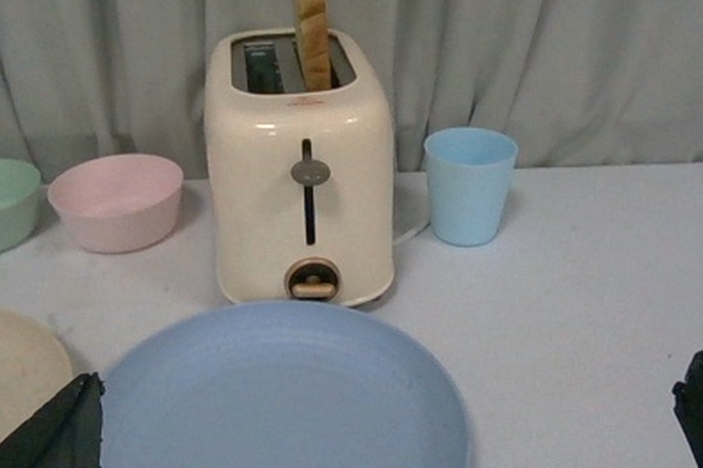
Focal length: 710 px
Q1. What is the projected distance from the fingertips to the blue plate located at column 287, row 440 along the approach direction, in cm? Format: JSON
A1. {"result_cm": 22.5}

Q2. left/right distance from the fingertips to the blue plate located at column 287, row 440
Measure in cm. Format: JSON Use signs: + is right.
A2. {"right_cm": -1.9}

